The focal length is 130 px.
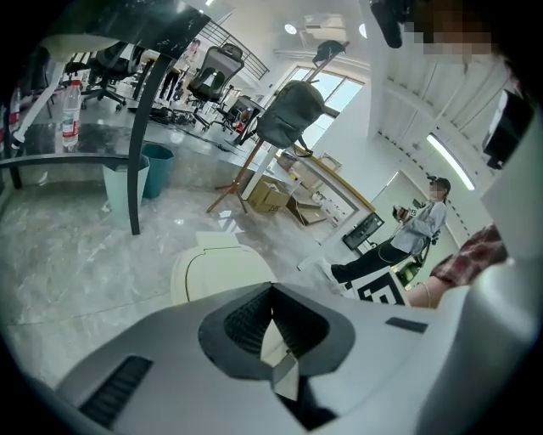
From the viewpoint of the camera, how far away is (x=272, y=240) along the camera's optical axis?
1181 mm

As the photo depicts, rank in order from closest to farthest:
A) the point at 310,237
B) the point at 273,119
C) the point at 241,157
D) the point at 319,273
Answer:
the point at 273,119 → the point at 319,273 → the point at 241,157 → the point at 310,237

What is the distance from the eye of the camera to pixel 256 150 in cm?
88.0

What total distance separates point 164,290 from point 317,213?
284.0 centimetres

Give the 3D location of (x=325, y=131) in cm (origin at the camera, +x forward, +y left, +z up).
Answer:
(336.1, -168.6, 270.8)

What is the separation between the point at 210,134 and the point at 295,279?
6.979 feet

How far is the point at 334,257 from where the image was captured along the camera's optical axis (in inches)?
73.58

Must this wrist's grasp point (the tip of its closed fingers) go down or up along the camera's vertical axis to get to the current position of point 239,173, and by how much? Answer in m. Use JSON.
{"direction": "up", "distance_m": 0.405}

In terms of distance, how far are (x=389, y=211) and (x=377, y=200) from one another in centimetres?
46.0

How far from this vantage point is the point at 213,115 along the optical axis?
2.981 m

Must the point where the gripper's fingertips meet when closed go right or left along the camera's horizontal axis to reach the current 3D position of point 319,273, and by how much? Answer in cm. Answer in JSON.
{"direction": "right", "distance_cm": 50.0}

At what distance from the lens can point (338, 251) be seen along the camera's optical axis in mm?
2202

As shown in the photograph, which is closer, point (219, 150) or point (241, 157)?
point (219, 150)

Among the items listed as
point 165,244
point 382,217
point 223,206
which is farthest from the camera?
point 382,217

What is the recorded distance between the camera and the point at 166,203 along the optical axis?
71.4cm

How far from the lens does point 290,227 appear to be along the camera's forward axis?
1.651 metres

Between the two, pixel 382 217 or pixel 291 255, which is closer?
pixel 291 255

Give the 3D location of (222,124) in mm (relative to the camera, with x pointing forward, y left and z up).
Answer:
(2801, 1266, 2461)

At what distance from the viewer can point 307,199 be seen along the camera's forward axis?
106.39 inches

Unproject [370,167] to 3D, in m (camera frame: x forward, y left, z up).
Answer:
(2.862, -2.716, 1.384)

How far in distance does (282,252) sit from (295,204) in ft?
3.655

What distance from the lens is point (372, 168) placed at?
111.98 inches

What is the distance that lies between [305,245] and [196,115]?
2.388m

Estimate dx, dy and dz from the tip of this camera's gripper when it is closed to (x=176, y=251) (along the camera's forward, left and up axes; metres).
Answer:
(0.448, 0.489, -0.119)

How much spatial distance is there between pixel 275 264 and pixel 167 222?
0.792 metres

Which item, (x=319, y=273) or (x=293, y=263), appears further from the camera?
(x=319, y=273)

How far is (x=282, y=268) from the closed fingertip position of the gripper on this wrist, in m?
0.931
